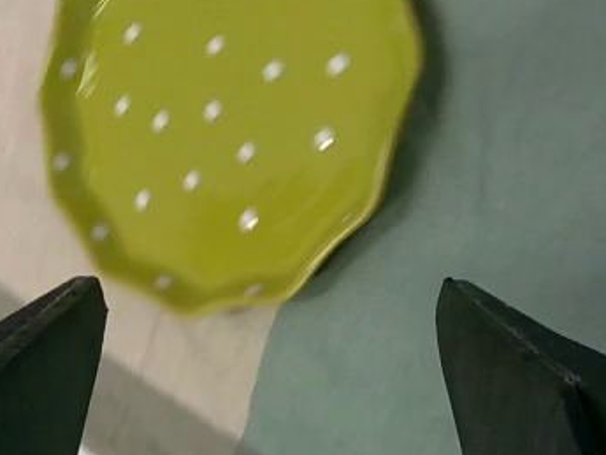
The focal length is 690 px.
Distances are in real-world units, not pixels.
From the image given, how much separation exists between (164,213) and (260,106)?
2.66 inches

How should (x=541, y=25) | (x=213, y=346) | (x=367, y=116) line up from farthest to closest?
(x=213, y=346), (x=367, y=116), (x=541, y=25)

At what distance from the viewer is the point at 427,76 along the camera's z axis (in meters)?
0.247

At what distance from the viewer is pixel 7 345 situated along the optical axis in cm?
10.0

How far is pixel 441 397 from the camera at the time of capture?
0.246 meters

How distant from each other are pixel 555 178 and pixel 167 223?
0.163m

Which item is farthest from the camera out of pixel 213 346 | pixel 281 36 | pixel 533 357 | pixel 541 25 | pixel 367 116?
pixel 213 346

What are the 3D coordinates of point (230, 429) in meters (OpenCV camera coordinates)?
(-0.031, 0.085, 0.294)

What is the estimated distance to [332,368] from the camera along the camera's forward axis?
26.7cm

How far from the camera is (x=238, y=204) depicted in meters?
0.287

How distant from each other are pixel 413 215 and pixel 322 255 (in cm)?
3.6

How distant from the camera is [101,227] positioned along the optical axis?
320 millimetres

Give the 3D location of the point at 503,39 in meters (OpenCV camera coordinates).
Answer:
(0.067, -0.064, 0.234)

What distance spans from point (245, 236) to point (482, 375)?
0.177 metres

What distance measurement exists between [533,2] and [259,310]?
0.505ft

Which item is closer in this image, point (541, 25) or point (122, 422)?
point (541, 25)

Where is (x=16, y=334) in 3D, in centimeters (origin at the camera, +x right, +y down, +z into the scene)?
(-4.5, 1.7, 10.6)

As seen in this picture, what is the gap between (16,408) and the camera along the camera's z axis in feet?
0.328

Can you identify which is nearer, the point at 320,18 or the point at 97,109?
the point at 320,18

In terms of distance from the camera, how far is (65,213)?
32.1cm

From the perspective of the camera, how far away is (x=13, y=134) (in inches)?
14.51

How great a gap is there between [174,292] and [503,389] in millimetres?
206
